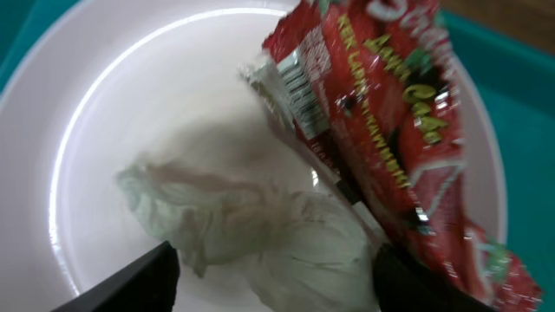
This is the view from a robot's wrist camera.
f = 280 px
**Question:** So in this shot, is the smooth white plate near x=124, y=85 right or left of the teal tray near x=512, y=69? Answer in JSON.
**Answer:** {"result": "left"}

**Question:** If we drive the gripper forward 8 cm, do the fingertips go past the point where they'd be even with the teal tray near x=512, y=69? Answer in JSON.
**Answer:** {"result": true}

